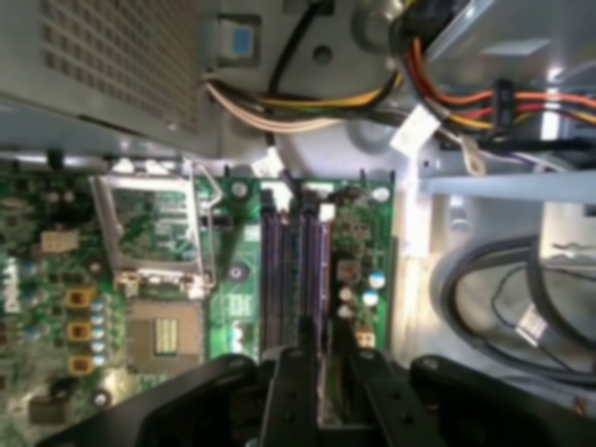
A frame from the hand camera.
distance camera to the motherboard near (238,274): 19.3 cm
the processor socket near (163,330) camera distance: 19.7 cm
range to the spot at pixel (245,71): 18.9 cm
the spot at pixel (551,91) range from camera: 17.1 cm
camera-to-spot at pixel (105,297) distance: 19.4 cm
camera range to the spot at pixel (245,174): 19.5 cm
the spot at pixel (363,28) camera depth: 18.8 cm
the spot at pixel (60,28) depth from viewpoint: 6.6 cm
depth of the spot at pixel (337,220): 18.5 cm
